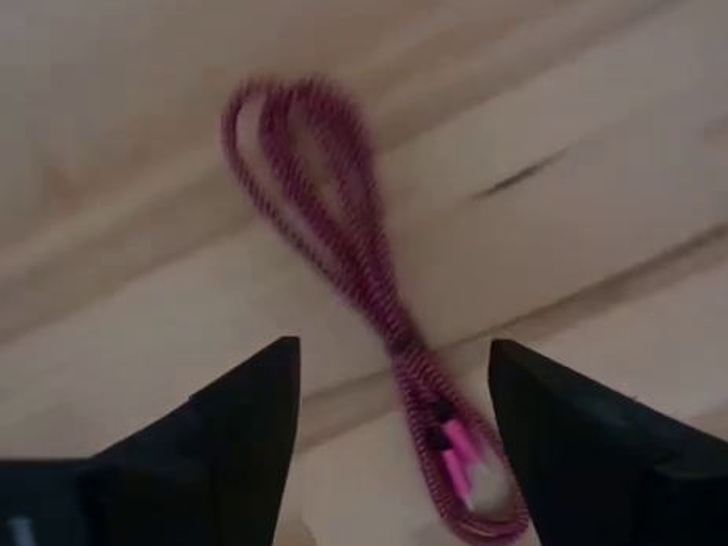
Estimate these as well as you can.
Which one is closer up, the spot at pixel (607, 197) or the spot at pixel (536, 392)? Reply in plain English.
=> It looks like the spot at pixel (536, 392) is nearer.
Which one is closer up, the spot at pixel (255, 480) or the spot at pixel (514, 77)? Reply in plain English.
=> It looks like the spot at pixel (255, 480) is nearer.
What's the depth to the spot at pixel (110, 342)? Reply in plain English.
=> It's 0.144 m away.
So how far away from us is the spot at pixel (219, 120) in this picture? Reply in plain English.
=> Somewhere near 0.129 m.
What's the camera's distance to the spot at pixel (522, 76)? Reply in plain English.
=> That's 0.127 m.
